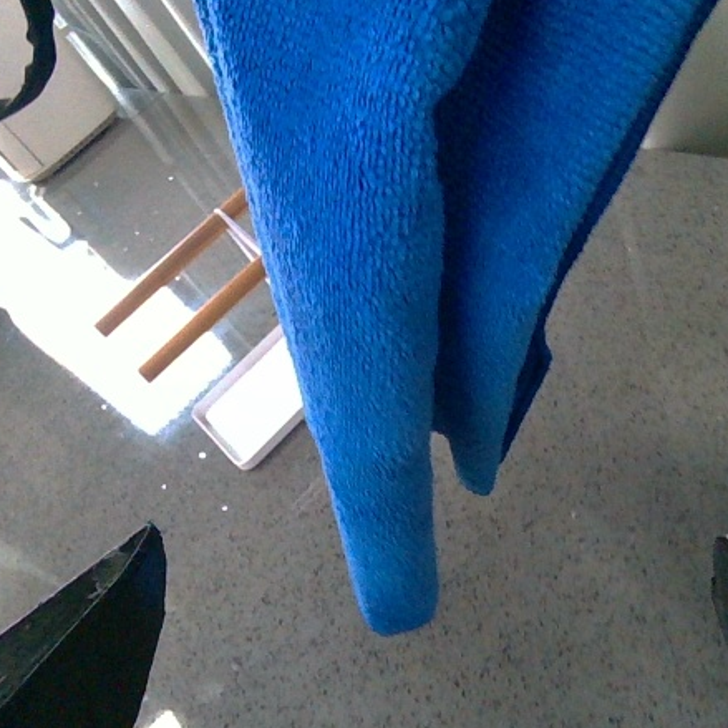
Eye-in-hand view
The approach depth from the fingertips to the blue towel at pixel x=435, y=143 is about 1.0 inches.
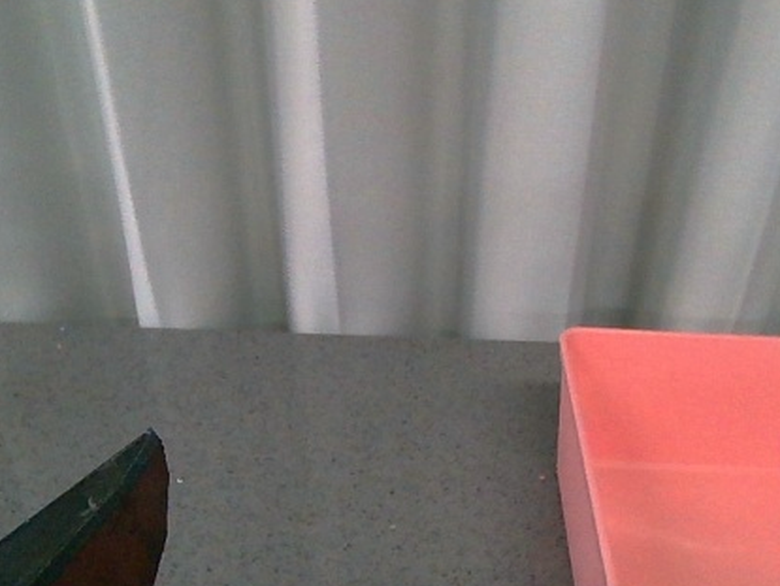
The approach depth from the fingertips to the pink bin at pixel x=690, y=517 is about 10.2 inches.
